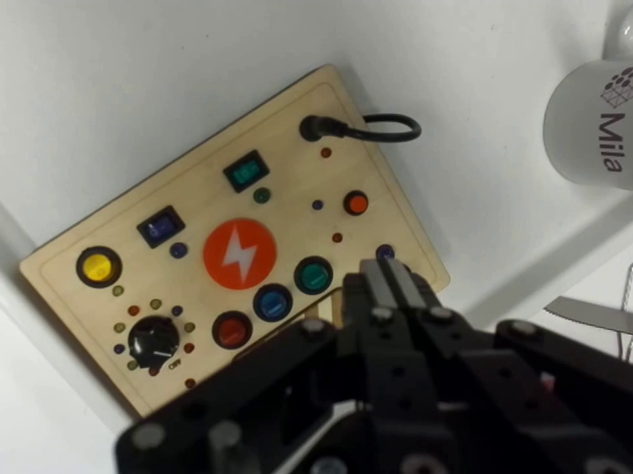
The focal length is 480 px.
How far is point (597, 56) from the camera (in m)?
0.309
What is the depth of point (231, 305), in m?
0.267
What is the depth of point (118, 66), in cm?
26.1
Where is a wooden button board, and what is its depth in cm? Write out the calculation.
Position in the image: (206, 236)
Edges: (80, 342), (391, 172)
Span in the image = √((391 - 80)² + (342 - 172)²) = 354 px
True span ≈ 19.2 cm
Depth = focal length × true span / span in the image = 480 × 19.2 / 354 = 26.0 cm
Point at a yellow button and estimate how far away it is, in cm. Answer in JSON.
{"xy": [97, 268], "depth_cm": 25.1}
